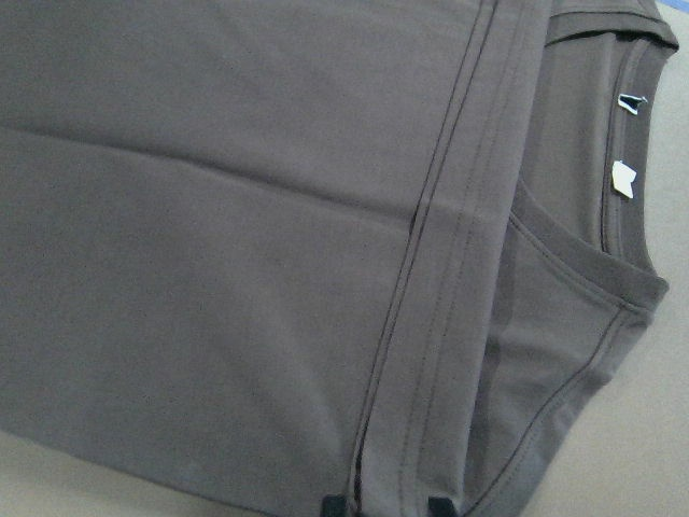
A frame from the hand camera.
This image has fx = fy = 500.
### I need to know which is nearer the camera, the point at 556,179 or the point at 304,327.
the point at 304,327

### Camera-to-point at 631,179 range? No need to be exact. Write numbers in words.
twenty-six centimetres

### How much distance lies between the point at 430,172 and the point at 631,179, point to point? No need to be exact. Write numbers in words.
eleven centimetres

